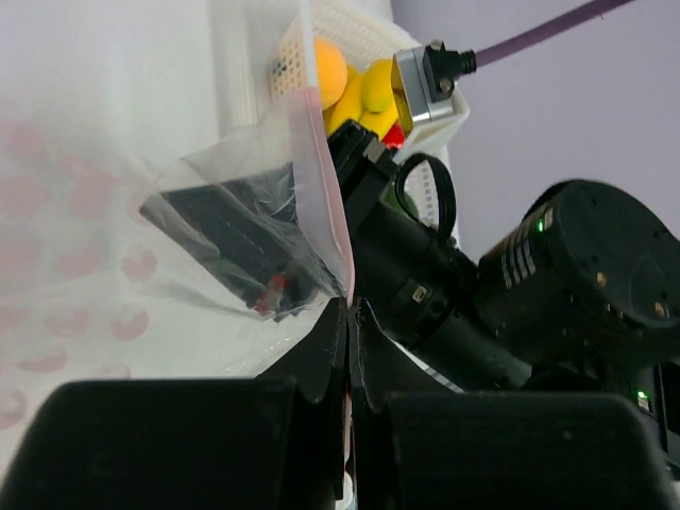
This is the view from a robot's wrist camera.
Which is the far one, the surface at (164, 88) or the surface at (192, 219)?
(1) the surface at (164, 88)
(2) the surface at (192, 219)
(1) the surface at (164, 88)
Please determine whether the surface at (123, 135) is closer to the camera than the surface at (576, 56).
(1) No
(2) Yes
(2) Yes
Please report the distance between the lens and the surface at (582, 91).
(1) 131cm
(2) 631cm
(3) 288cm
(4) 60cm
(4) 60cm
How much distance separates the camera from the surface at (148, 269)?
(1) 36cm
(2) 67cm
(1) 36cm
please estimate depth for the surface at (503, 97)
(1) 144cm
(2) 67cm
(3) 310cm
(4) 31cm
(2) 67cm
